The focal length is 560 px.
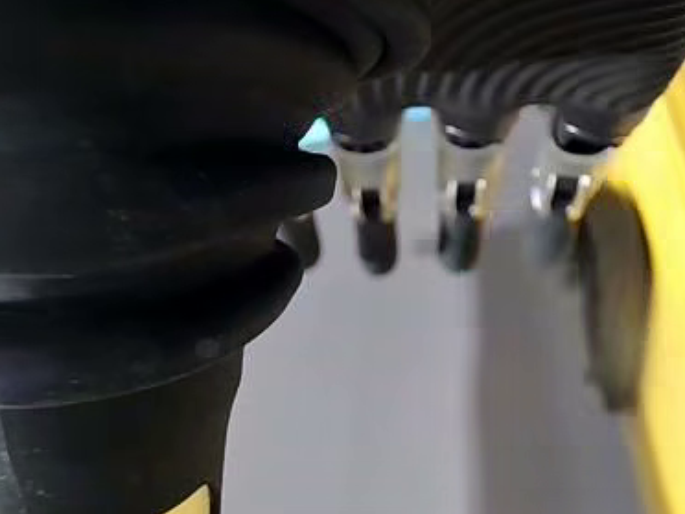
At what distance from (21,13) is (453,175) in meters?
0.122

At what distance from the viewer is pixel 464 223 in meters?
0.174

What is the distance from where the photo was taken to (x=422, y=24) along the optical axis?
66 millimetres

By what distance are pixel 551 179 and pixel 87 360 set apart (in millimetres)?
133

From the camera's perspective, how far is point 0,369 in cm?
5.4

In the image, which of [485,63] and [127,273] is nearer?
[127,273]

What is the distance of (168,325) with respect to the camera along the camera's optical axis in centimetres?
6.1

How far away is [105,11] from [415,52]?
0.036 m

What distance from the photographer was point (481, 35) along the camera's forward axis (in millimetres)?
80

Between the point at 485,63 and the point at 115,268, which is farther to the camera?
the point at 485,63

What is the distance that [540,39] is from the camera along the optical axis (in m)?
0.080

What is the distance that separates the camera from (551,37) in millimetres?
80

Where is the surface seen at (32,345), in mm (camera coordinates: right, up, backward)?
(-29, -9, -55)

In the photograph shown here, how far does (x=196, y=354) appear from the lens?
6.3cm

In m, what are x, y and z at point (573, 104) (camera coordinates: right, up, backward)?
(0.040, 0.026, -0.098)

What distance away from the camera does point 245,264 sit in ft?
0.234

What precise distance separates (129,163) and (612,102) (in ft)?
0.267

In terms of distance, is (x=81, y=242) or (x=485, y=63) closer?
(x=81, y=242)

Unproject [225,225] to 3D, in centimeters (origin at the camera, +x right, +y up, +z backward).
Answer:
(-1.2, 0.3, -6.0)
